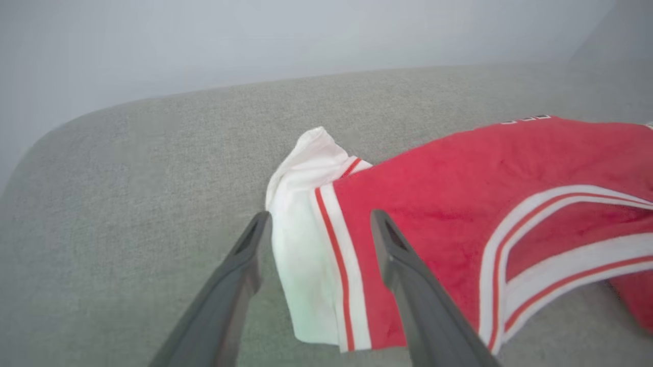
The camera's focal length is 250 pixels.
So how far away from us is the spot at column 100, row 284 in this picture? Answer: Its depth is about 6.7 inches.
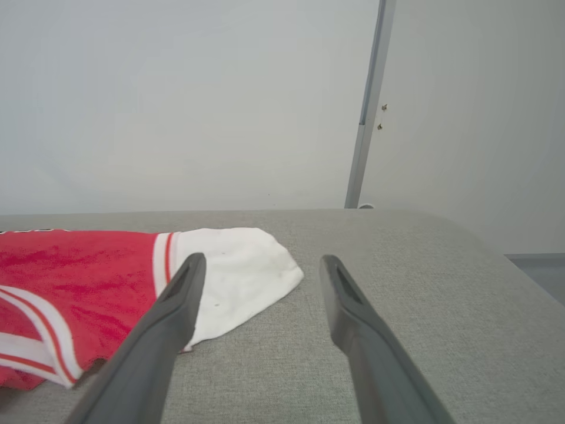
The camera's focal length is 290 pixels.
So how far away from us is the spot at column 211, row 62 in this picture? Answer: Its depth is about 17.9 inches.
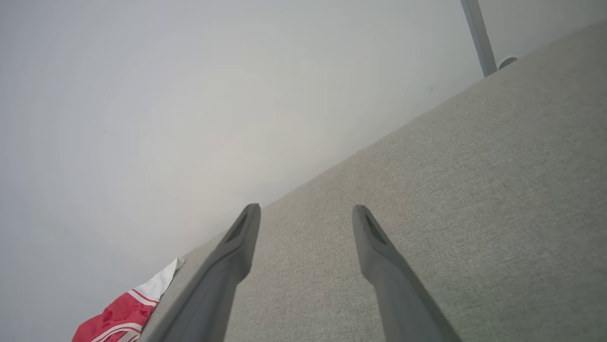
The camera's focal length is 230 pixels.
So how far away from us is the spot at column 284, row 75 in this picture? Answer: Its depth is about 18.1 inches.
